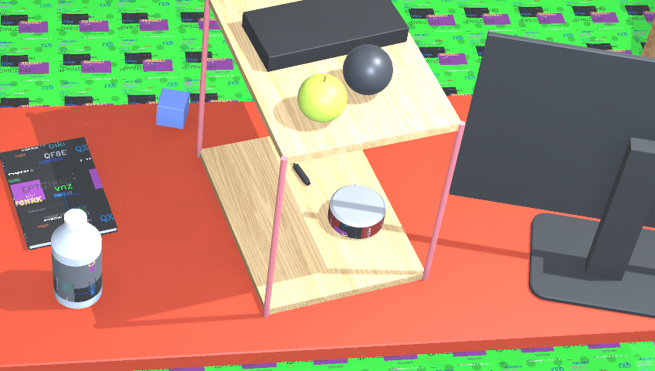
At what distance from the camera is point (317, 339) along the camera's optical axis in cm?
206.3

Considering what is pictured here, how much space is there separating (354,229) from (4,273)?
0.511 m

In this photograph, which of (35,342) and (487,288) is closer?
(35,342)

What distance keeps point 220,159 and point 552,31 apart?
180.2 cm

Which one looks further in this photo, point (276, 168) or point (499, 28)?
point (499, 28)

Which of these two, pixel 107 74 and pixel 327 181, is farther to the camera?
pixel 107 74

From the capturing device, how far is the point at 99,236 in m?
2.002

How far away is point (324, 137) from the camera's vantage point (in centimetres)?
187.7

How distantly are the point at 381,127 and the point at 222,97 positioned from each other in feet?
5.557

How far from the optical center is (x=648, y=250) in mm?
2230

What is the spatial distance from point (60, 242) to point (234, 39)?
0.363 metres

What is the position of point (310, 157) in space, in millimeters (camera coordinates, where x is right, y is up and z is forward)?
(-22, 36, 1862)

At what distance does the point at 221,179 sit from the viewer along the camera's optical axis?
223.4 centimetres

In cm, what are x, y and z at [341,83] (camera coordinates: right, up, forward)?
(1.8, 13.2, 187.8)

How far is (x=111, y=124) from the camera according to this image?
2307 mm

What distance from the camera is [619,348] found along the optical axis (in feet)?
10.362

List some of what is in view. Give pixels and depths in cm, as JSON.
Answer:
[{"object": "cube", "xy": [172, 108], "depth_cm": 228.5}, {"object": "can", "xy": [356, 212], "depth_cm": 217.0}]

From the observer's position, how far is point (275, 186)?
7.335 feet
